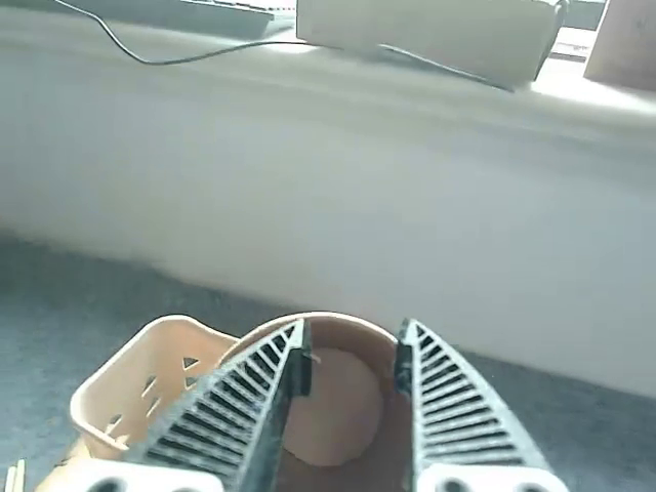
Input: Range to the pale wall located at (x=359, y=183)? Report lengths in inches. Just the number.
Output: 16.6
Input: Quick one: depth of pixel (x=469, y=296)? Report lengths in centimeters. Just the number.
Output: 44.8
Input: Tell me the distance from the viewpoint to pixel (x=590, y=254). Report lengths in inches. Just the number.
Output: 15.5
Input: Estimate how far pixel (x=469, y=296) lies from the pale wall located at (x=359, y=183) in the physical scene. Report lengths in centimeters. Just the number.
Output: 15.4
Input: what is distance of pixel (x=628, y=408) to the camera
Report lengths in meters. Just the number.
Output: 0.430
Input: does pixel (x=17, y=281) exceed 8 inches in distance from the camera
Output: Yep
